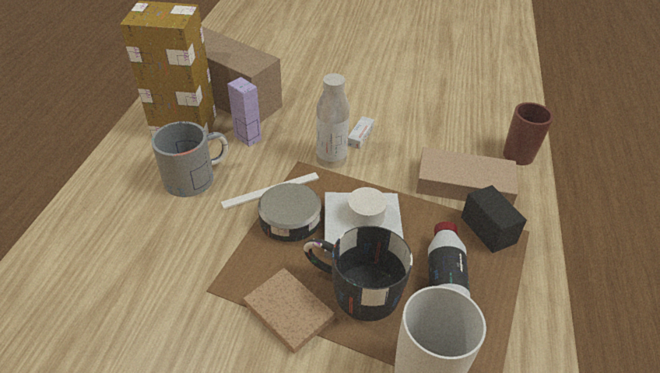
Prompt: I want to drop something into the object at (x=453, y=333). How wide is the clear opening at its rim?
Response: 7.2 cm.

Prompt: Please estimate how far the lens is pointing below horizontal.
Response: 45°.

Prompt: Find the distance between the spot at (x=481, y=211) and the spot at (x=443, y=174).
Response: 9.2 cm.

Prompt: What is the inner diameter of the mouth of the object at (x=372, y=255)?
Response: 8.7 cm.

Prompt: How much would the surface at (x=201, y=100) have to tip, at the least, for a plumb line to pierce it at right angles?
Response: 90°.

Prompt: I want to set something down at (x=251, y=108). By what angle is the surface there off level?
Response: 90°.

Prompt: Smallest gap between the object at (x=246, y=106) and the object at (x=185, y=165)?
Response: 4.9 cm.

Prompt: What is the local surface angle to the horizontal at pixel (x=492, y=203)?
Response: 0°.

